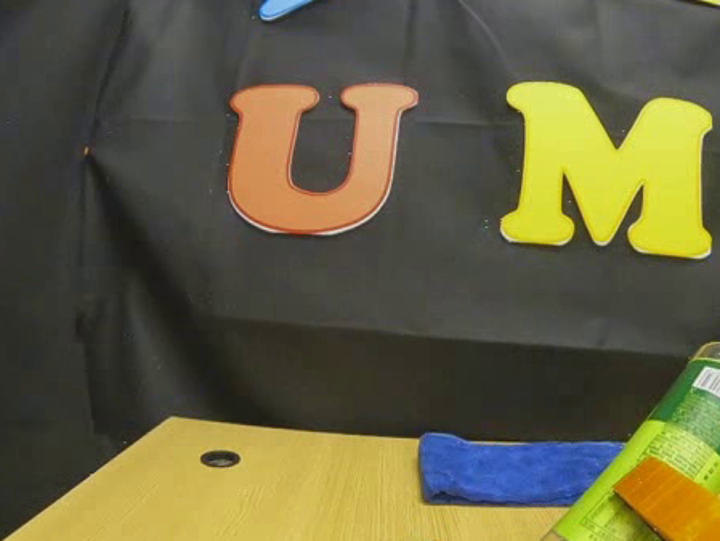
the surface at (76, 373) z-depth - 0.78 metres.
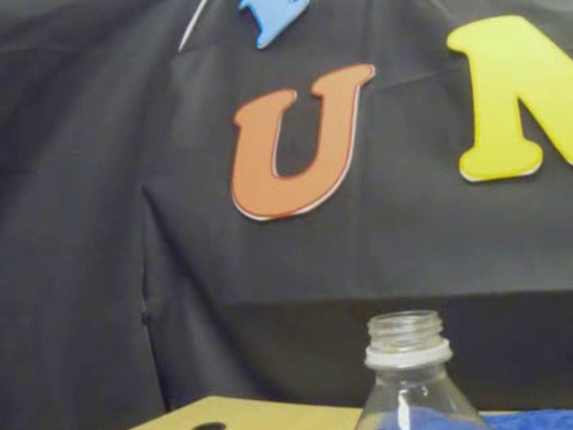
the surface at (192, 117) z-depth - 1.06 metres.
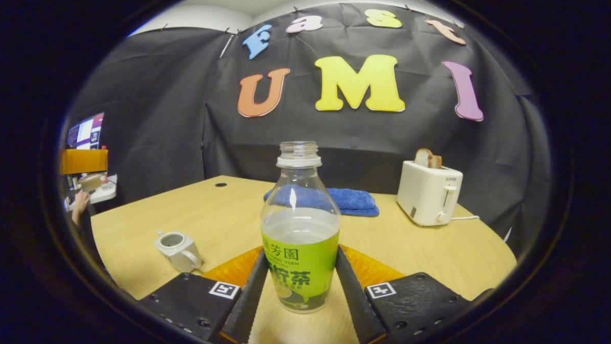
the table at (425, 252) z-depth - 0.21 metres.
